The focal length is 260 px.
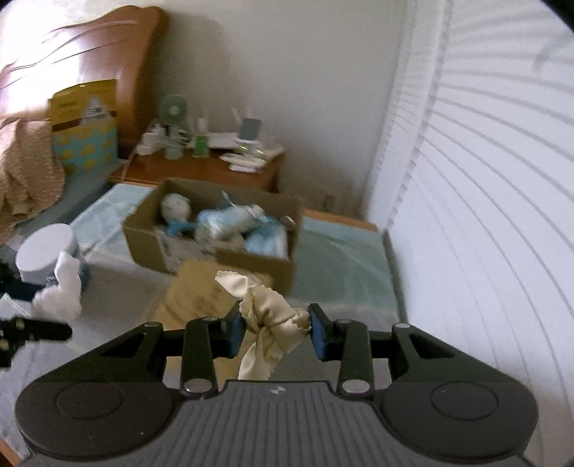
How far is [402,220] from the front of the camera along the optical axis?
0.435 m

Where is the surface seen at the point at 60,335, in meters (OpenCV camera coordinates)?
(-0.166, 0.067, 0.144)

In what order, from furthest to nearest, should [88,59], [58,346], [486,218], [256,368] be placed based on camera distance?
[88,59]
[58,346]
[486,218]
[256,368]

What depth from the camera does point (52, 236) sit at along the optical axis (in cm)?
26.1

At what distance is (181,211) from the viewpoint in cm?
38.0

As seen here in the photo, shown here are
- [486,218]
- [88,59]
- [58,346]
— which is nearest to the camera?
[486,218]

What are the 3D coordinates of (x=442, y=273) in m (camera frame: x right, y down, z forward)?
(0.187, 0.031, 0.266)

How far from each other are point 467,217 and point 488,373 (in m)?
0.240

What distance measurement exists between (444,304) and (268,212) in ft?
0.903

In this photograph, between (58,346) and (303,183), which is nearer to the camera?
(58,346)

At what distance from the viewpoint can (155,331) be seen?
0.269 feet

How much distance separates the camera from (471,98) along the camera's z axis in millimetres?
222

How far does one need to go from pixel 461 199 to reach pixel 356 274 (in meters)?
0.181

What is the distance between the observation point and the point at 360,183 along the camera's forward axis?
3.218ft

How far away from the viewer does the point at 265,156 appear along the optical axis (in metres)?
0.816

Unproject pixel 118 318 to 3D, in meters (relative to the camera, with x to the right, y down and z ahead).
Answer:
(-0.190, 0.085, 0.268)

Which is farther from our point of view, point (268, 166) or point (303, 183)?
point (303, 183)

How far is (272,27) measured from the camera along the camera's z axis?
693 millimetres

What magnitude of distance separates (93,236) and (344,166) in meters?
0.855

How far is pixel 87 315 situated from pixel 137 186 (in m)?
0.339

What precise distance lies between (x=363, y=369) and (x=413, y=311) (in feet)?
0.995

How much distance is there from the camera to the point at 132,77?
684 millimetres

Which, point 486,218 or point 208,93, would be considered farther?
point 208,93
